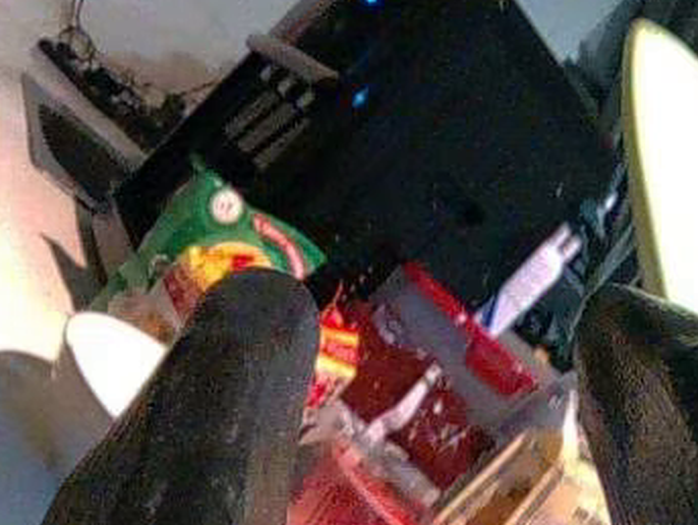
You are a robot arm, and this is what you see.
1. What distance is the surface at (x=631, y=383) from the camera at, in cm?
8.2
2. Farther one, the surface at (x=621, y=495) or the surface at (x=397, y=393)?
surface at (x=397, y=393)
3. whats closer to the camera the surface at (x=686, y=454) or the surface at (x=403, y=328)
surface at (x=686, y=454)
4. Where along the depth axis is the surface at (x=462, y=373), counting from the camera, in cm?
73.7
